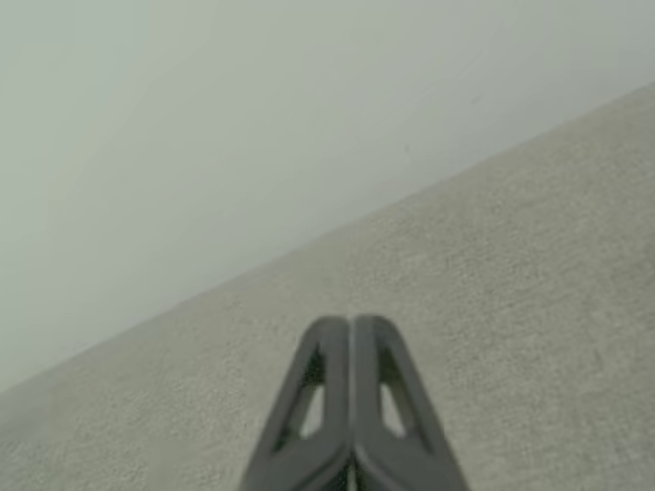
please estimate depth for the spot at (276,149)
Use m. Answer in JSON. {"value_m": 0.673}
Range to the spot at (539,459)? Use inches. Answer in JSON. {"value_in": 9.6}
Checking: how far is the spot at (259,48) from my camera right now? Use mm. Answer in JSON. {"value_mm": 634}
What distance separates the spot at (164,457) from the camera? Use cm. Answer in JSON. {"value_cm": 36.4}
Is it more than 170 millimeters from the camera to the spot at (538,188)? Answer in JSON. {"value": true}
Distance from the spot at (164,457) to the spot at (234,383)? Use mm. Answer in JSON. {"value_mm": 51}
